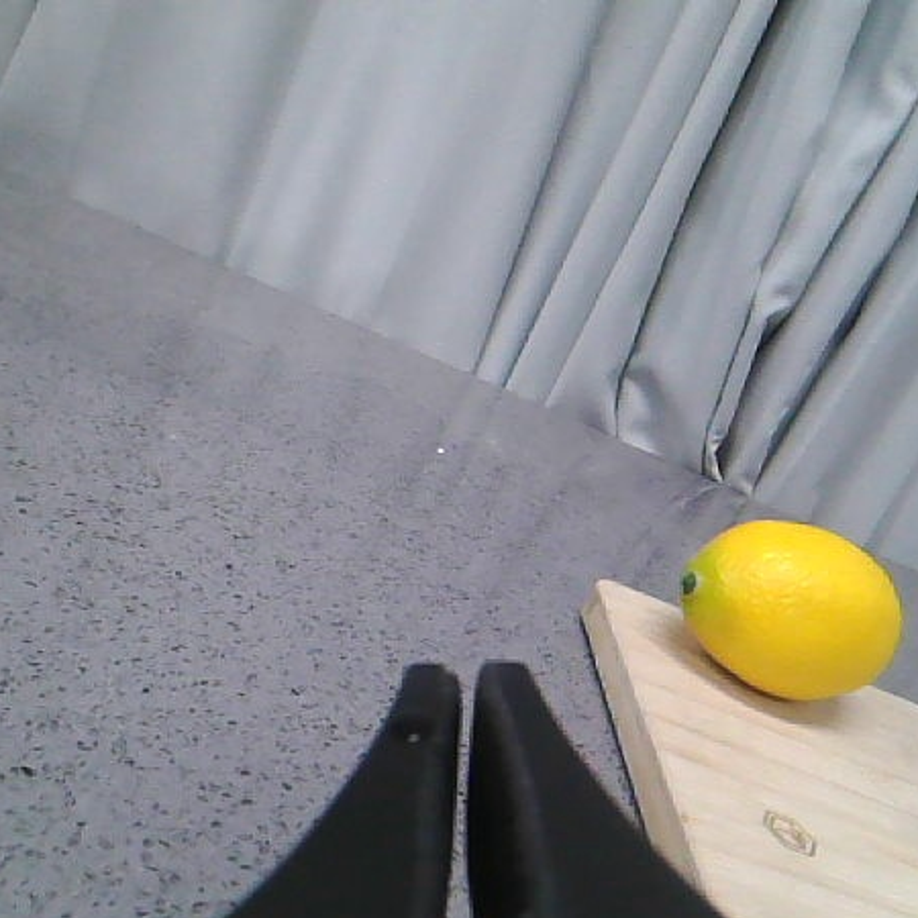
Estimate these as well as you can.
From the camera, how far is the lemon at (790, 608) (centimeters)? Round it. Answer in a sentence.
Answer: In this image, the depth of the lemon at (790, 608) is roughly 36 cm.
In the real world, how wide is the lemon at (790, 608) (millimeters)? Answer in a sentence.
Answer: The physical width of the lemon at (790, 608) comes out to 82 mm.
